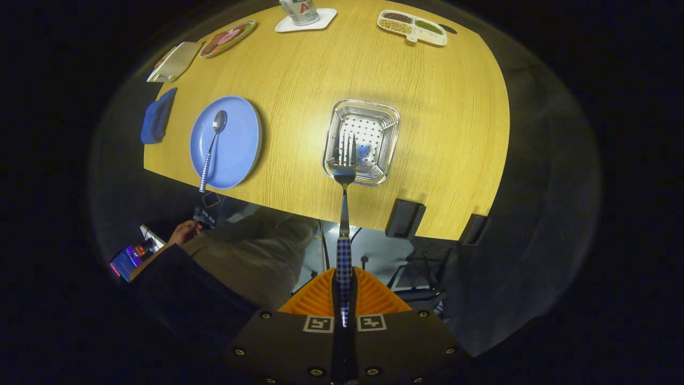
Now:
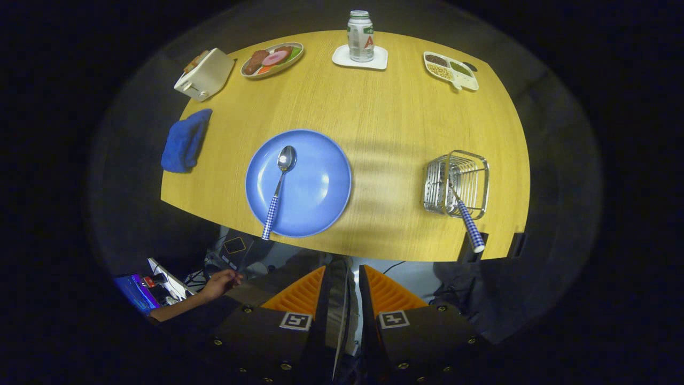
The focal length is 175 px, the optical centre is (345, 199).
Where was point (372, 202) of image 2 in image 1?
[286, 158]
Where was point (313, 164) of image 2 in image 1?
[237, 124]
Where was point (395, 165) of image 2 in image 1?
[309, 119]
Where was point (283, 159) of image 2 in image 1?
[216, 122]
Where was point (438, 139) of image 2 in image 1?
[367, 90]
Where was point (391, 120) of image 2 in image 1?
[315, 73]
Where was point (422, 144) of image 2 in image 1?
[344, 96]
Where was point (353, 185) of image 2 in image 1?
[267, 141]
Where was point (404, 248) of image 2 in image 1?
[316, 205]
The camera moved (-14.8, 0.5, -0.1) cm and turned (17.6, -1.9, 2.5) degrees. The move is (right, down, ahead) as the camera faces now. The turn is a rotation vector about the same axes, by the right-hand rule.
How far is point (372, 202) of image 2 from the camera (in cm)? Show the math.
Same point in image 1: (286, 158)
Lens distortion: too large to triangulate
Estimated depth: about 30.8 cm
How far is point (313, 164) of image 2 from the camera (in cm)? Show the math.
Same point in image 1: (237, 124)
Lens distortion: too large to triangulate
Estimated depth: about 31.6 cm
